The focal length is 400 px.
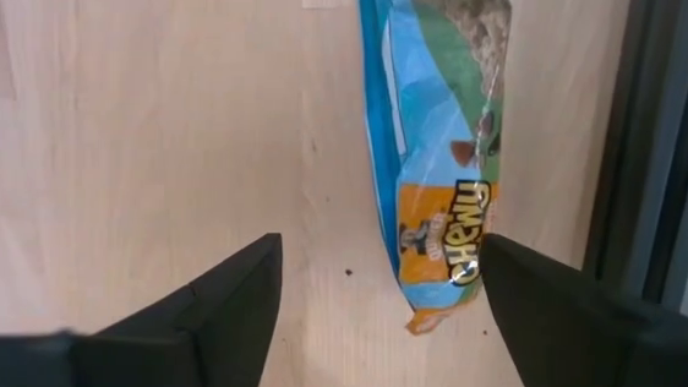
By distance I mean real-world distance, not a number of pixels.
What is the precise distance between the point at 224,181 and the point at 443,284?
0.253 ft

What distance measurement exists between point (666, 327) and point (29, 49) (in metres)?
0.174

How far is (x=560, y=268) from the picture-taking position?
0.275ft

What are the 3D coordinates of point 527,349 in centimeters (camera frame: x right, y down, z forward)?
(3.7, 3.1, 8.0)

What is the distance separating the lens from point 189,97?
0.125 meters

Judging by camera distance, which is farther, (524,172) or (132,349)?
(524,172)

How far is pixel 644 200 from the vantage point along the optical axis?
0.118 meters

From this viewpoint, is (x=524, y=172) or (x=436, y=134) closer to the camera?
(x=436, y=134)

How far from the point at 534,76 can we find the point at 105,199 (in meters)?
0.147

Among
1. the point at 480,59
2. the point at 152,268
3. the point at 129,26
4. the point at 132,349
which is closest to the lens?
the point at 132,349

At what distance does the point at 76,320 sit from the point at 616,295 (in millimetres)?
170

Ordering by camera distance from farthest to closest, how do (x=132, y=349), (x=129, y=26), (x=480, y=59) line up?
1. (x=129, y=26)
2. (x=480, y=59)
3. (x=132, y=349)

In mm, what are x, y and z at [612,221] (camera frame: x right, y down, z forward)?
(88, 9, 128)

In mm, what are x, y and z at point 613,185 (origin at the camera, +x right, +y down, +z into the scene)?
(86, -3, 126)

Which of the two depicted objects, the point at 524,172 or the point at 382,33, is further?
the point at 524,172

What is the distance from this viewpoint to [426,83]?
0.324 ft

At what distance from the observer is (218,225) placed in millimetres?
136

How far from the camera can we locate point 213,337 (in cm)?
6.3

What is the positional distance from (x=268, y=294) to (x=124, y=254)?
0.077 metres

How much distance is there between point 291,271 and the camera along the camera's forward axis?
0.461ft

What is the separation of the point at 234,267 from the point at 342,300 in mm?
70

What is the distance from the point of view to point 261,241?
0.319 feet

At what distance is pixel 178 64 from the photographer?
12.3 centimetres
